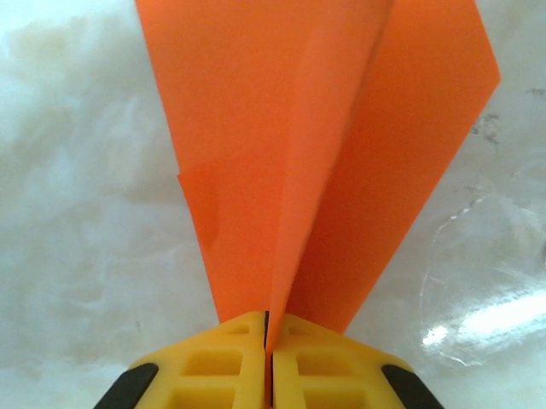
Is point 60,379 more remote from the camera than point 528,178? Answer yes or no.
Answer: Yes.
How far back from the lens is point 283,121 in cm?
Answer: 10.1 centimetres.
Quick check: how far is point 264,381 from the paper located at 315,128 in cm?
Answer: 6.9 centimetres.
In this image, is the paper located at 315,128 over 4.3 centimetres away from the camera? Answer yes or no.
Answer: Yes.
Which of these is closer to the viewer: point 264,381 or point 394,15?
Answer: Point 264,381.
